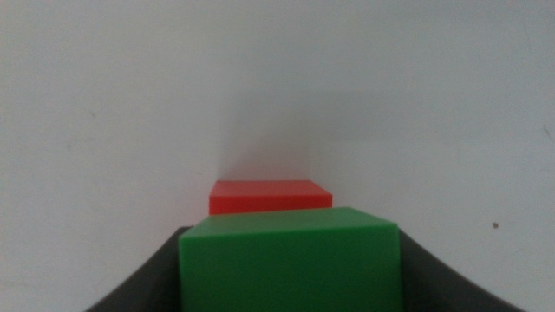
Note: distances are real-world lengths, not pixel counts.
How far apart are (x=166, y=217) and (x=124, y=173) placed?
0.098ft

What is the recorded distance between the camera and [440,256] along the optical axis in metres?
0.215

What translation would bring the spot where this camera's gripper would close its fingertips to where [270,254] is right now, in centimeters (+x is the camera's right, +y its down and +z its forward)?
(-0.7, -0.5, -2.4)

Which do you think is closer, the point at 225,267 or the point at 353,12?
the point at 225,267

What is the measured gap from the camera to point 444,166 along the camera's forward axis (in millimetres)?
215

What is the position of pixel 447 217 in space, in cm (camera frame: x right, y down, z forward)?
(9.1, 3.3, 21.5)

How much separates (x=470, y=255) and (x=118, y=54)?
0.213 m

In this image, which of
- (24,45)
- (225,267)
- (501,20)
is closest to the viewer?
(225,267)

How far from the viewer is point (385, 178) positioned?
211mm

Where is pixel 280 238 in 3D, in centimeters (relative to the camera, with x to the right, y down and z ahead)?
(0.0, 2.0, 9.5)

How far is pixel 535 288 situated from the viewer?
22.1 cm

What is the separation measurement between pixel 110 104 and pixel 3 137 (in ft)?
0.173

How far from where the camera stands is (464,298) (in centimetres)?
7.5

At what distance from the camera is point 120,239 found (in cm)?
19.7

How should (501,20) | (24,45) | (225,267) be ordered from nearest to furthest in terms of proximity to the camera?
(225,267), (24,45), (501,20)

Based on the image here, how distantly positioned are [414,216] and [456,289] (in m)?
0.140

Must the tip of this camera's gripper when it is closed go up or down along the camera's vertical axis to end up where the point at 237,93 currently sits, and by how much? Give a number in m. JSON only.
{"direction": "up", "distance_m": 0.062}

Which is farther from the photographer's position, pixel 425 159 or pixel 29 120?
pixel 425 159

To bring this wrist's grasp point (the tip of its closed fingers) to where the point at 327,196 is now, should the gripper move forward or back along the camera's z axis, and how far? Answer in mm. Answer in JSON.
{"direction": "forward", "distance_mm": 64}

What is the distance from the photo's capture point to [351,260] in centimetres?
9.8

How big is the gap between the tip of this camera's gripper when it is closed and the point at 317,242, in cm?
2.4

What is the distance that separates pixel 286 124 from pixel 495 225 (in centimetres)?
12.8

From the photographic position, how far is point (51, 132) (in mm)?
192

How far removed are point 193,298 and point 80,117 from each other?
13.9cm

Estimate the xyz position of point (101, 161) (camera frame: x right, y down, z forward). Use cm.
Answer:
(-8.9, 0.2, 19.5)

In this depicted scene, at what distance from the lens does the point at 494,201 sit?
217mm

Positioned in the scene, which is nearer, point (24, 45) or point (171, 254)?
point (171, 254)
